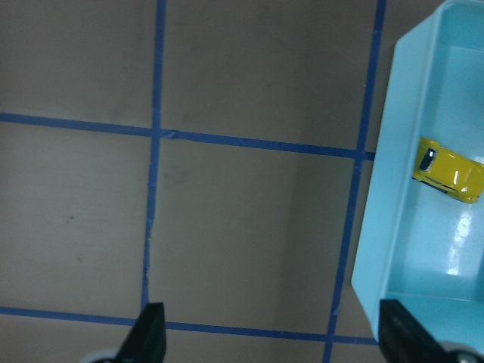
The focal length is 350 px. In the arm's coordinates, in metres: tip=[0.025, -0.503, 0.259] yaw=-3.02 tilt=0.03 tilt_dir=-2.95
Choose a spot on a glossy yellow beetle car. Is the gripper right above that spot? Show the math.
Glossy yellow beetle car: at (457, 175)
Going straight down, the gripper lands at: (248, 206)
Error right in the picture ≈ 0.227 m
Error up in the picture ≈ 0.035 m
Picture right, in the arm's axes = (cos(yaw), sin(yaw)) = (cos(-3.02), sin(-3.02)) = (-0.993, -0.121)
Picture up, in the arm's axes = (-sin(yaw), cos(yaw)) = (0.121, -0.993)
Move = error right × picture right + error up × picture up = 0.227 × (-0.993, -0.121) + 0.035 × (0.121, -0.993) = (-0.221, -0.062) m
Target = tip + move = (0.025, -0.503) + (-0.221, -0.062) = (-0.196, -0.565) m
Length of the move = √((-0.221)² + (-0.062)²) = 0.230 m
Lined up (within 0.02 m)? 0.230 ≥ 0.02, so no
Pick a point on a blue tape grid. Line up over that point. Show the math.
Blue tape grid: at (155, 132)
Going straight down, the gripper lands at: (248, 206)
Error right in the picture ≈ -0.105 m
Error up in the picture ≈ 0.089 m
Picture right, in the arm's axes = (cos(yaw), sin(yaw)) = (cos(-3.02), sin(-3.02)) = (-0.993, -0.121)
Picture up, in the arm's axes = (-sin(yaw), cos(yaw)) = (0.121, -0.993)
Move = error right × picture right + error up × picture up = -0.105 × (-0.993, -0.121) + 0.089 × (0.121, -0.993) = (0.115, -0.076) m
Target = tip + move = (0.025, -0.503) + (0.115, -0.076) = (0.140, -0.579) m
Length of the move = √(0.115² + (-0.076)²) = 0.138 m
Lined up before moving (within 0.02 m)? 0.138 ≥ 0.02, so no
